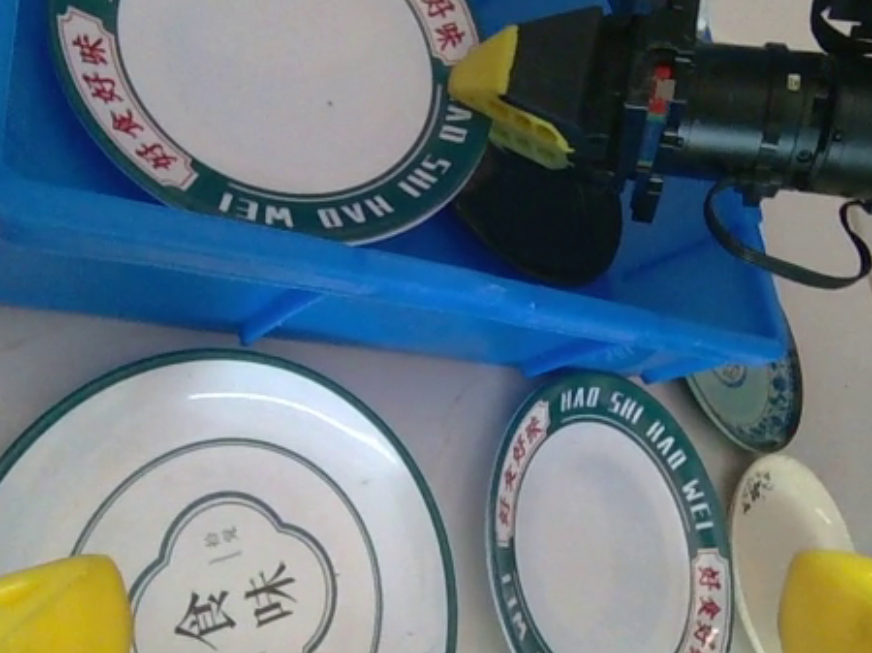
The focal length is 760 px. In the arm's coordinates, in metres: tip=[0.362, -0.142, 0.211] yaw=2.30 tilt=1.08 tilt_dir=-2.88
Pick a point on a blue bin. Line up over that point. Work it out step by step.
Blue bin: at (59, 233)
Where the gripper would land: (54, 647)
Gap right in the picture: about -0.038 m
Gap up in the picture: about 0.085 m
Picture right, in the arm's axes = (cos(yaw), sin(yaw)) = (cos(2.30), sin(2.30)) = (-0.666, 0.746)
Picture up, in the arm's axes = (-sin(yaw), cos(yaw)) = (-0.746, -0.666)
Move = gap right * picture right + gap up * picture up = -0.038 * (-0.666, 0.746) + 0.085 * (-0.746, -0.666) = (-0.038, -0.085) m
New position = tip + move = (0.362, -0.142) + (-0.038, -0.085) = (0.324, -0.227) m
Distance to move = sqrt((-0.038)^2 + (-0.085)^2) = 0.093 m
Already lined up (within 0.02 m)? 0.093 >= 0.02, so no
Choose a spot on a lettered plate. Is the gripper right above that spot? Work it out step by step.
Lettered plate: at (266, 518)
Where the gripper would land: (54, 647)
Gap right in the picture: about 0.063 m
Gap up in the picture: about 0.045 m
Picture right, in the arm's axes = (cos(yaw), sin(yaw)) = (cos(2.30), sin(2.30)) = (-0.666, 0.746)
Picture up, in the arm's axes = (-sin(yaw), cos(yaw)) = (-0.746, -0.666)
Move = gap right * picture right + gap up * picture up = 0.063 * (-0.666, 0.746) + 0.045 * (-0.746, -0.666) = (-0.076, 0.017) m
New position = tip + move = (0.362, -0.142) + (-0.076, 0.017) = (0.286, -0.125) m
Distance to move = sqrt((-0.076)^2 + 0.017^2) = 0.078 m
Lined up (within 0.02 m)? 0.078 >= 0.02, so no
